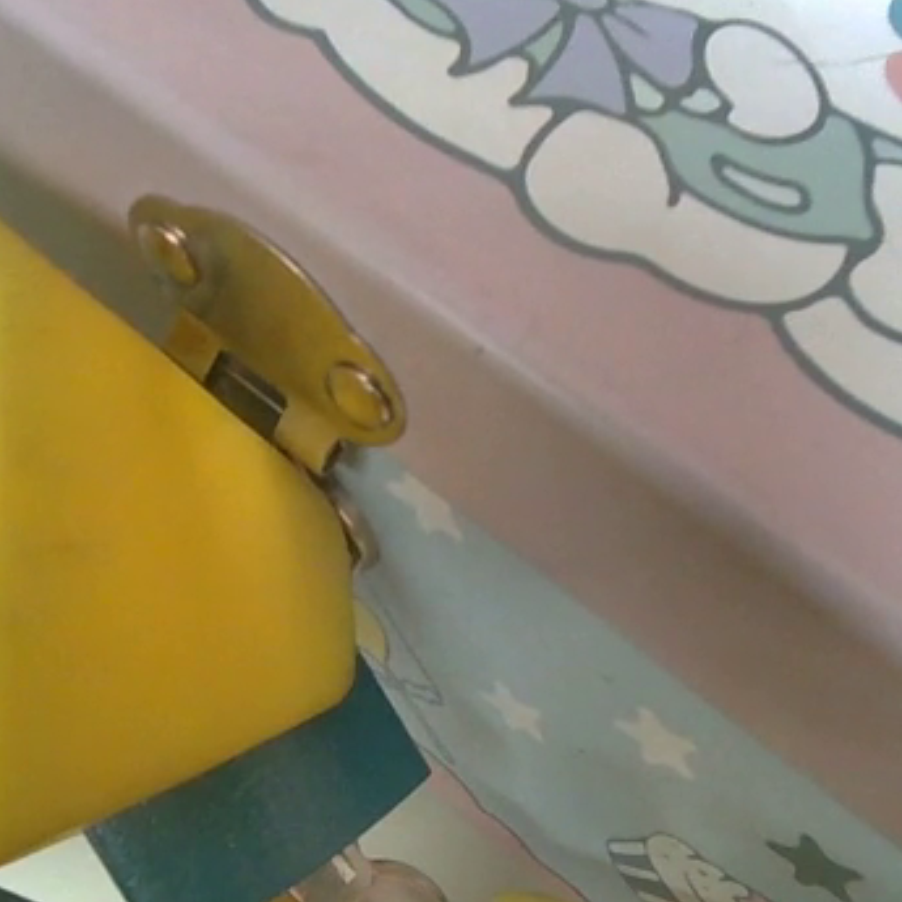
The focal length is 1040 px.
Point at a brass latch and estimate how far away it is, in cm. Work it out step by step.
Position in the image: (260, 333)
Edges: (130, 221), (385, 442)
Size in pixels = sqrt((385 - 130)^2 + (442 - 221)^2) = 337 px
Actual size ≈ 2.3 cm
Depth = focal length * actual size / size in pixels = 1040 * 2.3 / 337 = 7.1 cm
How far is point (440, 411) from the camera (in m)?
0.064
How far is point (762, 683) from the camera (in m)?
0.061
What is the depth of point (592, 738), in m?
0.084
